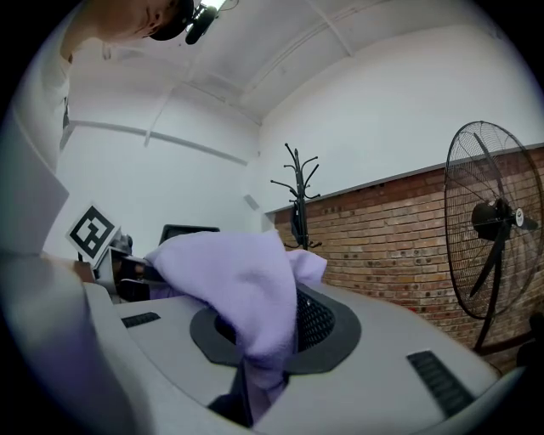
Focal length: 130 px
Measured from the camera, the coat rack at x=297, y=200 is 84.3 cm away.
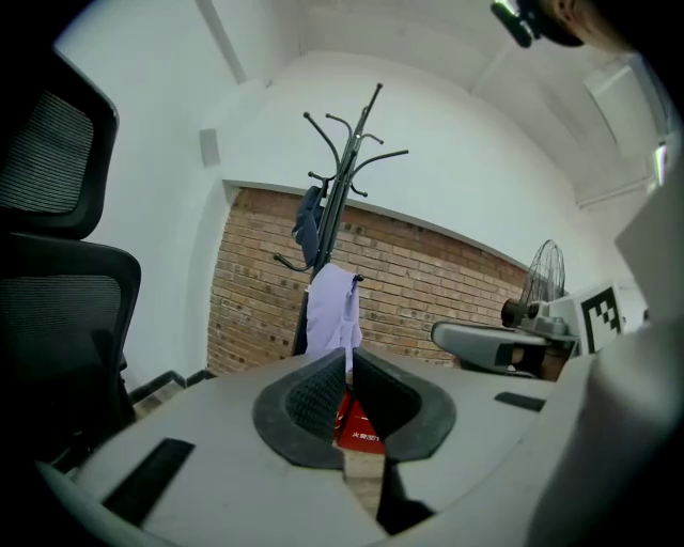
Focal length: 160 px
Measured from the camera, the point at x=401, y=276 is 90.9 cm away.
